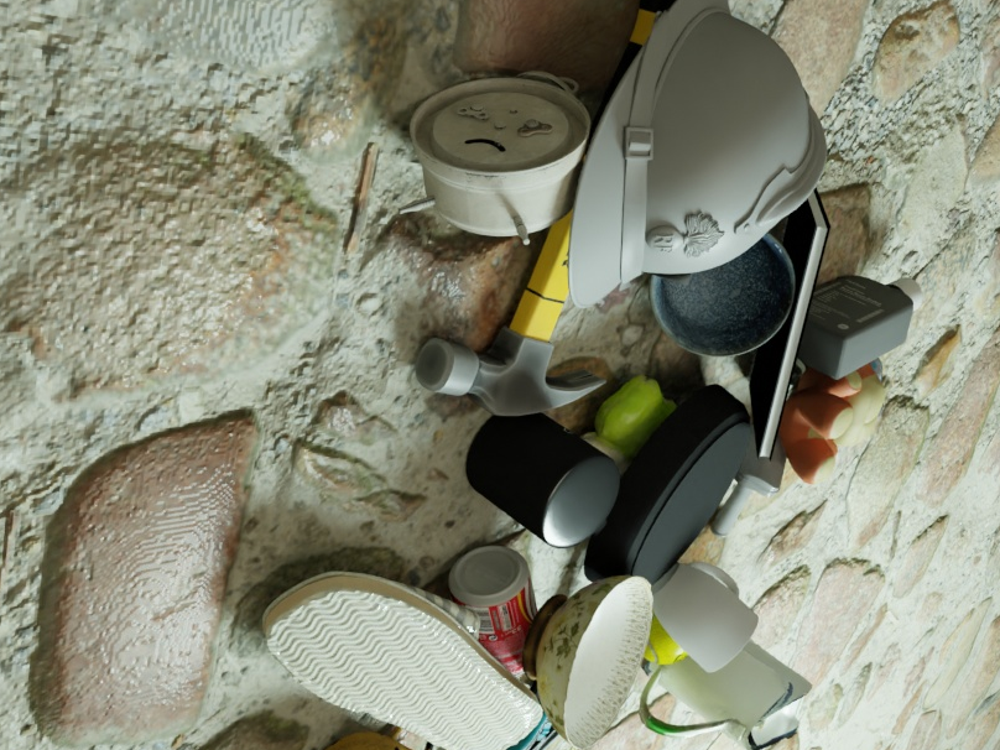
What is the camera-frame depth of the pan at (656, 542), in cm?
100.2
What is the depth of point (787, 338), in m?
0.96
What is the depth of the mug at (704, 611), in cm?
107.0
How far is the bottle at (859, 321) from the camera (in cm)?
108.9
